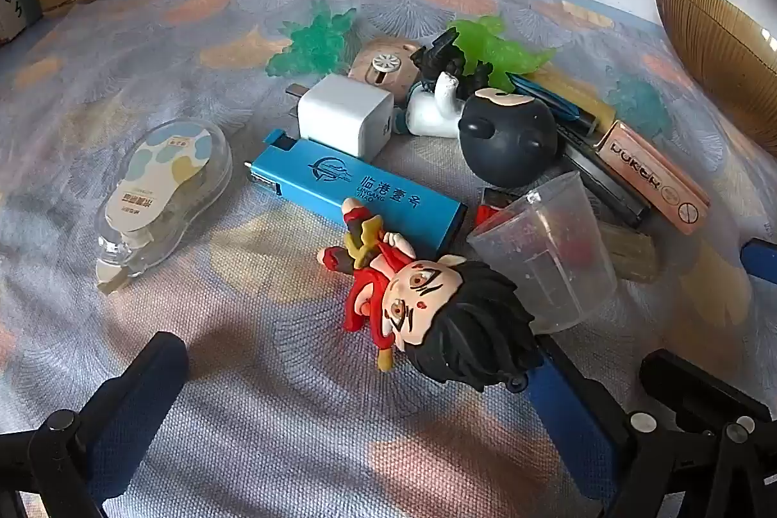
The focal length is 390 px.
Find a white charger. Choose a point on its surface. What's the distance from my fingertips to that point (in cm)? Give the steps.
Where the fingertips would meet: pixel (348, 325), depth ≈ 13.1 cm
White charger: pixel (345, 113), depth ≈ 13.7 cm
Forward = object depth - fingertip depth = 13.7 - 13.1 = 0.6 cm
Right of the fingertips ≈ -0.1 cm
Down from the fingertips ≈ -7.4 cm
Total distance = √(forward² + right² + down²) = √(0.6² + (-0.1)² + (-7.4)²) = 7.4 cm
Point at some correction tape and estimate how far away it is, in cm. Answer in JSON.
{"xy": [162, 193], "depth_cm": 12.9}
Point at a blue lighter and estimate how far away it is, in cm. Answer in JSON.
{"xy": [361, 187], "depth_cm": 13.5}
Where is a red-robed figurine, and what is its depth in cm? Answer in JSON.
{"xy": [418, 302], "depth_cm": 9.2}
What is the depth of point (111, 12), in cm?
27.3
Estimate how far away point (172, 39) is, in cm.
22.6
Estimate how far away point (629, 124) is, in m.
0.183
